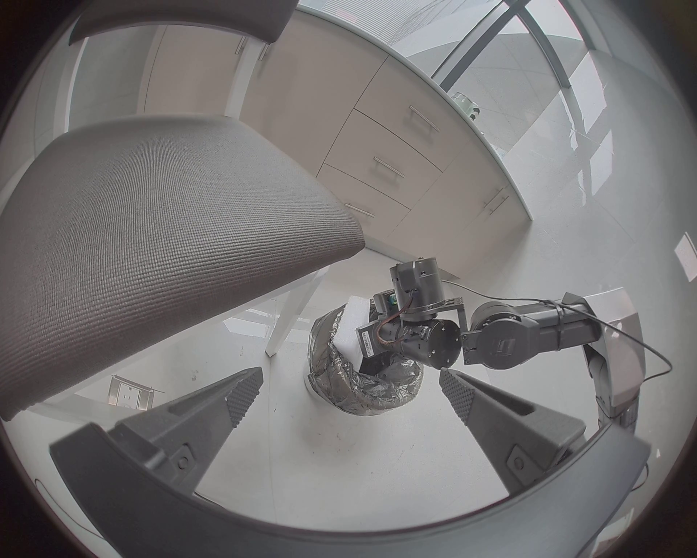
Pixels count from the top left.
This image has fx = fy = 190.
From where the picture was taken, point column 214, row 239 is about 0.084 meters away.
From where the picture was taken, point column 448, row 237 is about 0.979 meters away.
From where the picture was taken, point column 229, row 185 is about 0.114 meters away.
From where the picture was taken, point column 394, row 363 is about 0.397 meters away.
